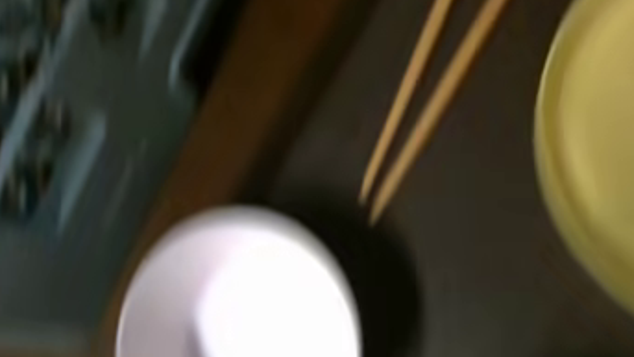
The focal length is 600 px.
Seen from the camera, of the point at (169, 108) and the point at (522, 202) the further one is the point at (169, 108).
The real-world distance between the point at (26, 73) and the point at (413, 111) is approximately 25 cm.
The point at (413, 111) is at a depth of 30 cm.
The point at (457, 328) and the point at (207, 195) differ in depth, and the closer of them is the point at (457, 328).
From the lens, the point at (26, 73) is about 38 cm away.
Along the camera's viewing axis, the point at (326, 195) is 31 cm out.
